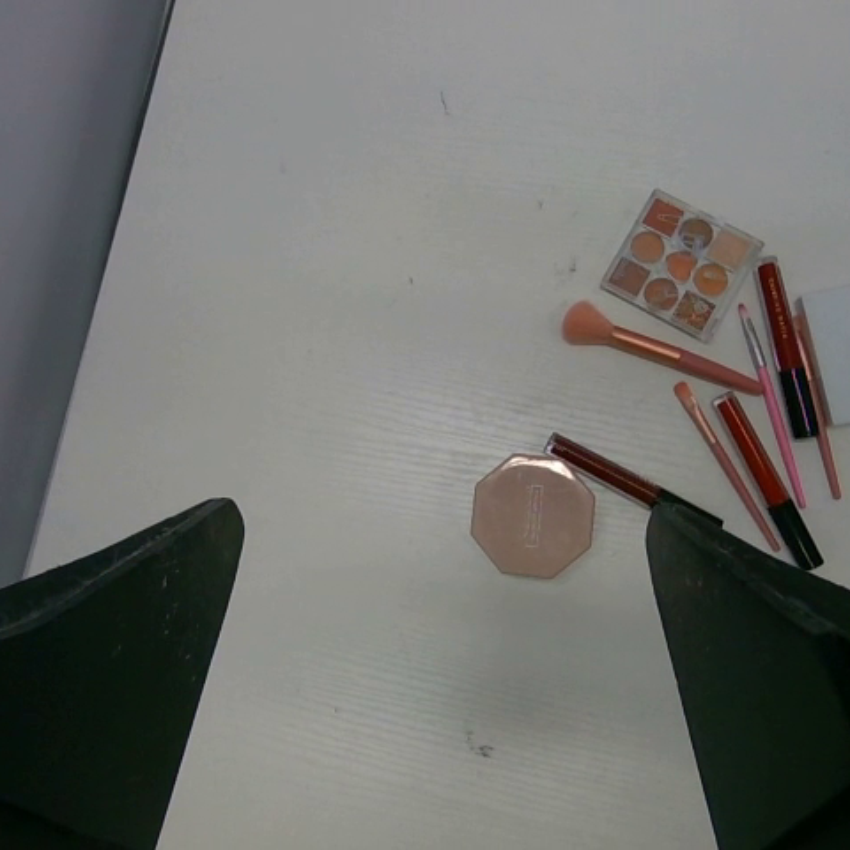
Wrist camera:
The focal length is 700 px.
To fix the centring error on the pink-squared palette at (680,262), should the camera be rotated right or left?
Right.
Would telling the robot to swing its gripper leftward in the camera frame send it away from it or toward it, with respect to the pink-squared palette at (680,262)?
Away from it.
